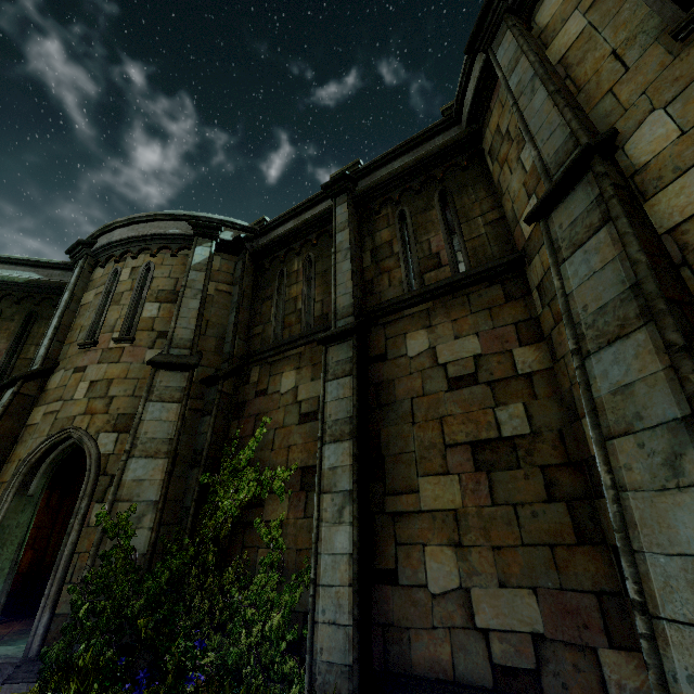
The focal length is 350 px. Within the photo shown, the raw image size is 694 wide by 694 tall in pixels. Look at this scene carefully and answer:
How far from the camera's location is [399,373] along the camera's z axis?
20.4 feet

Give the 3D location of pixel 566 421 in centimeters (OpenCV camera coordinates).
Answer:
(283, 96, 447)

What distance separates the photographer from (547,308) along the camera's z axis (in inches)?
200

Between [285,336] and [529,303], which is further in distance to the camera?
[285,336]

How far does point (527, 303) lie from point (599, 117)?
2489 mm

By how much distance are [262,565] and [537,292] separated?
625 cm

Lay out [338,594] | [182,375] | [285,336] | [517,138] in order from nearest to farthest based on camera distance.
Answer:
[338,594] → [517,138] → [182,375] → [285,336]

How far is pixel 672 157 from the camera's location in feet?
11.3

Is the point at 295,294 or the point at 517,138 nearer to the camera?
the point at 517,138

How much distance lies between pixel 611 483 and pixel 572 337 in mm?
1385

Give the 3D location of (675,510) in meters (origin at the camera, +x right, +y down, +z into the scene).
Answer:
(2.23, 1.11, 2.36)

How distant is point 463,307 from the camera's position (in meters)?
6.16

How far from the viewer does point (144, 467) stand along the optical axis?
656 centimetres

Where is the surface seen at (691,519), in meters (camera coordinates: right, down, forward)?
(2.24, 1.12, 2.26)

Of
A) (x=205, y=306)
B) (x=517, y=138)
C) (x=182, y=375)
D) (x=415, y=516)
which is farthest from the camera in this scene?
(x=205, y=306)

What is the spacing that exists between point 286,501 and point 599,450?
195 inches

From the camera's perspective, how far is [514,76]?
5.54 meters

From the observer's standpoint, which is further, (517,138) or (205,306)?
(205,306)

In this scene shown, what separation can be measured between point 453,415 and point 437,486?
106 centimetres

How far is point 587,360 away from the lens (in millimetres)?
3305

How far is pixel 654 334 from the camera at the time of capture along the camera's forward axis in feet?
8.92

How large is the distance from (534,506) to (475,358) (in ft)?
7.31

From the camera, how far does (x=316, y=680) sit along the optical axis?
13.8ft
